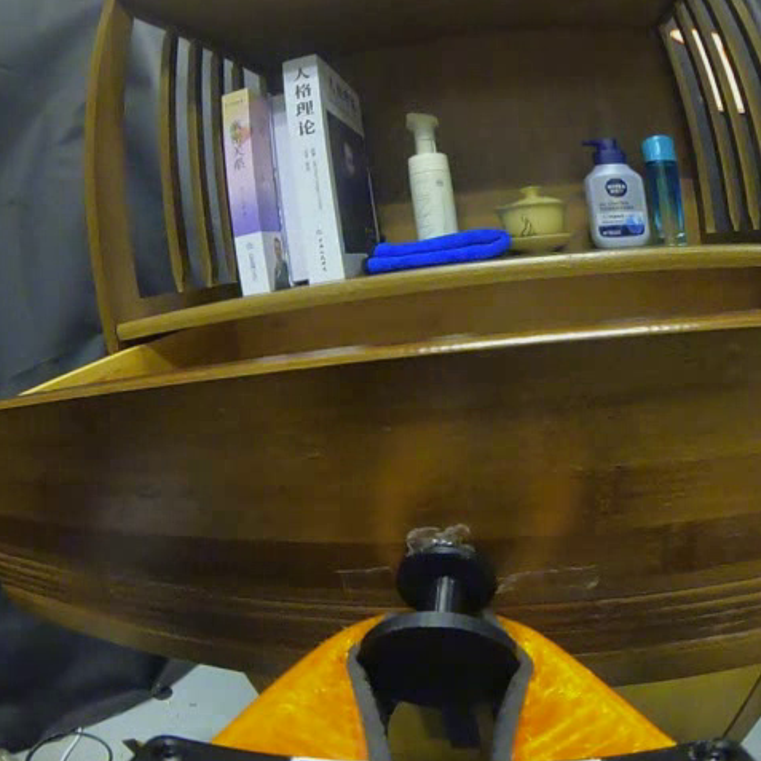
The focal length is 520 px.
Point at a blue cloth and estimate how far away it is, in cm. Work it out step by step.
Position in the image: (466, 246)
Endpoints: (367, 260), (510, 240)
Size in pixels = √((510 − 367)² + (260 − 240)²) = 144 px
Physical size ≈ 13.5 cm
Depth = focal length × physical size ÷ size in pixels = 520 × 13.5 ÷ 144 = 48.8 cm
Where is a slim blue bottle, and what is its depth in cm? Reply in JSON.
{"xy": [658, 150], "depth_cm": 46.1}
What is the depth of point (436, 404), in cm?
13.5
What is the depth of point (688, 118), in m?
0.49
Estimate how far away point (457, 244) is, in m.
0.47
